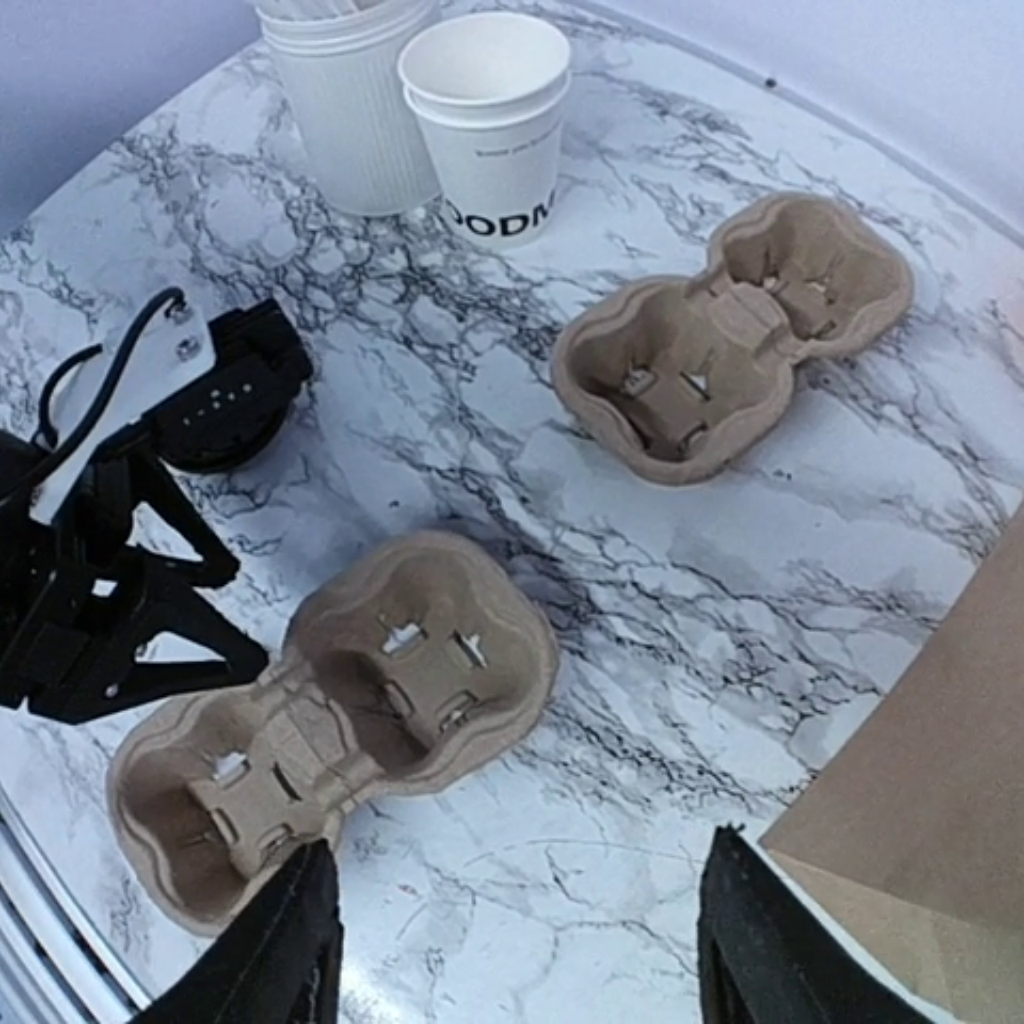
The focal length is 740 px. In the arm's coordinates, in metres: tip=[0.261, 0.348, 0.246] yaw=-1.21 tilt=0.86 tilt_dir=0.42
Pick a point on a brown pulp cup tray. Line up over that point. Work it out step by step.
Brown pulp cup tray: pixel (673, 372)
Where the gripper would land: (551, 829)
Gap right in the picture ~ 0.071 m
Gap up in the picture ~ 0.229 m
Picture right, in the arm's axes = (cos(yaw), sin(yaw)) = (cos(-1.21), sin(-1.21)) = (0.353, -0.936)
Picture up, in the arm's axes = (-sin(yaw), cos(yaw)) = (0.936, 0.353)
Move = gap right * picture right + gap up * picture up = 0.071 * (0.353, -0.936) + 0.229 * (0.936, 0.353) = (0.239, 0.014) m
New position = tip + move = (0.261, 0.348) + (0.239, 0.014) = (0.500, 0.362) m
Length of the move = sqrt(0.239**2 + 0.014**2) = 0.239 m
Lined up already (within 0.02 m)? 0.239 >= 0.02, so no
